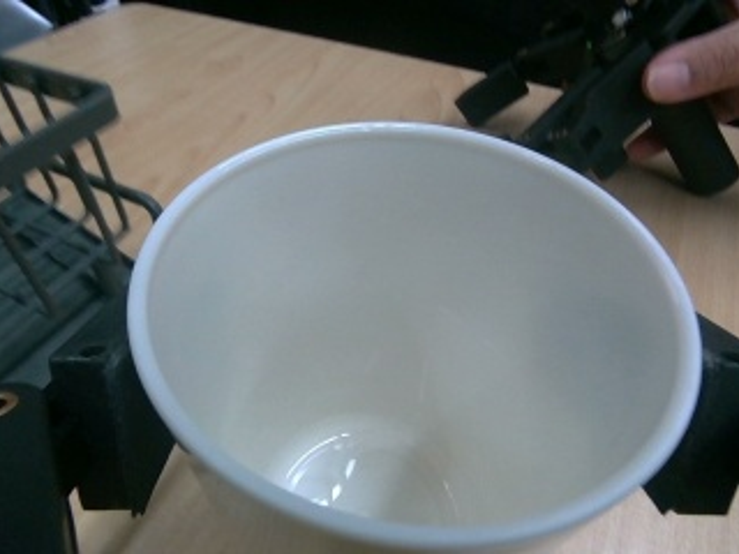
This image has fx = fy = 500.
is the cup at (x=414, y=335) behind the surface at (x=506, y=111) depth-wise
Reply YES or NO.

NO

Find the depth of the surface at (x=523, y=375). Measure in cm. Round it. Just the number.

9

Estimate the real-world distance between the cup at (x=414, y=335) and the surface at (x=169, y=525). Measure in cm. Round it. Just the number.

11

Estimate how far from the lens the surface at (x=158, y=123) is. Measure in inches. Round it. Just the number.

13

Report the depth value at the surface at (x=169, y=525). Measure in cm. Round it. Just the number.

16

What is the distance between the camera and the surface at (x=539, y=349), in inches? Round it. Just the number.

4

